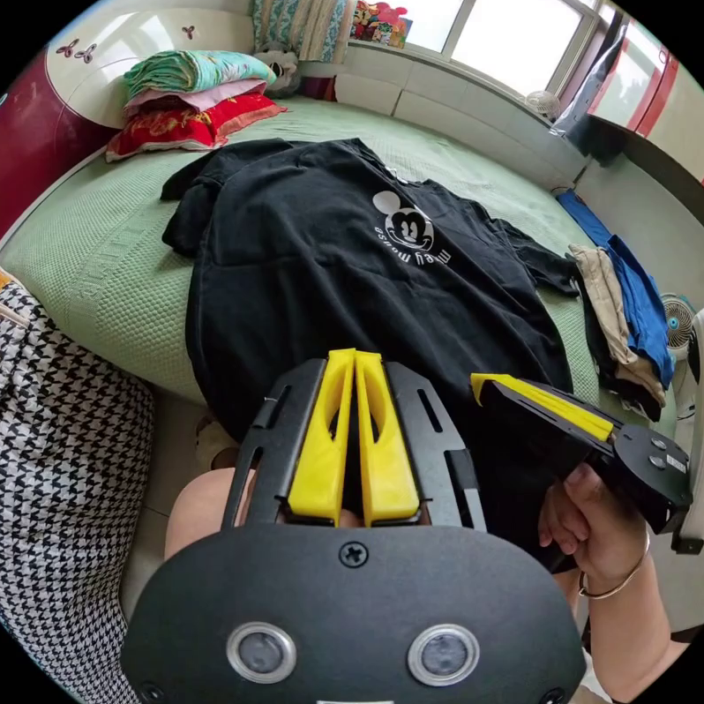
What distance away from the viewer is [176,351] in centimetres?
27.0

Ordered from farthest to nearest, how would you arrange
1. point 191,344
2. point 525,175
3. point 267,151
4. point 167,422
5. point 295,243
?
point 525,175, point 167,422, point 267,151, point 295,243, point 191,344

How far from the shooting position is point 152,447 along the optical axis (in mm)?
579

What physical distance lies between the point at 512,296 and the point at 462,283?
0.126 meters

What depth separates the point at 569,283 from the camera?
488 mm

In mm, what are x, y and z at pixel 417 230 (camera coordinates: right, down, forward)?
(118, -222, 414)

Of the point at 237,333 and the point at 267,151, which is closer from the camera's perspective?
the point at 237,333

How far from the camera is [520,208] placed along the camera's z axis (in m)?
0.725

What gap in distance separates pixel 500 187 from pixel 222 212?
111.0 centimetres

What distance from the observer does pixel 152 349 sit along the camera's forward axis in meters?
0.265

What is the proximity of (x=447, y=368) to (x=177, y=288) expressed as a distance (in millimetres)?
371

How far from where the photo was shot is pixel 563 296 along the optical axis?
1.500 ft

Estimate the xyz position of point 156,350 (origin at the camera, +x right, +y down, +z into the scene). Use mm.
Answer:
(-255, -5, 266)

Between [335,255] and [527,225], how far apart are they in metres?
0.714

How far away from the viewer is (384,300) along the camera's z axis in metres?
0.320

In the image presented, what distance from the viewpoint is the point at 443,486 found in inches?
2.55

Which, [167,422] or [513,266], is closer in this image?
[513,266]

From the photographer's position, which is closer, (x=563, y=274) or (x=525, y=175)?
(x=563, y=274)

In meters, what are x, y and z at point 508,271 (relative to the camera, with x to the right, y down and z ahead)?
(0.323, -0.171, 0.441)

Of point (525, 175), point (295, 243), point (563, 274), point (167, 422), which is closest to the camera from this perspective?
point (295, 243)

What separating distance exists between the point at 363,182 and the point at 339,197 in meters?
0.078

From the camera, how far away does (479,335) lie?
336 mm

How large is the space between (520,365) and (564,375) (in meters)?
0.113
